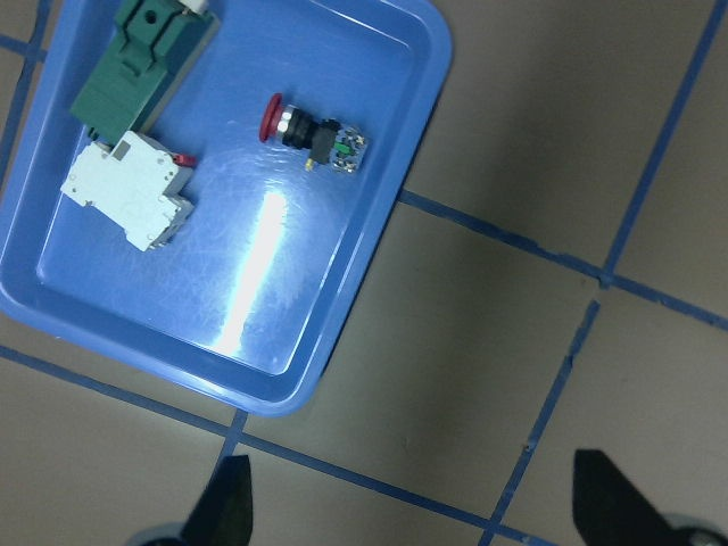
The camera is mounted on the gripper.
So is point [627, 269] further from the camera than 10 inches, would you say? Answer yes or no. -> yes
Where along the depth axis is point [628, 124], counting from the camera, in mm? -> approx. 415 millimetres
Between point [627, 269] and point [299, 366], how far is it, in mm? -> approx. 279 millimetres
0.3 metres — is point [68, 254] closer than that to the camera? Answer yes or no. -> no
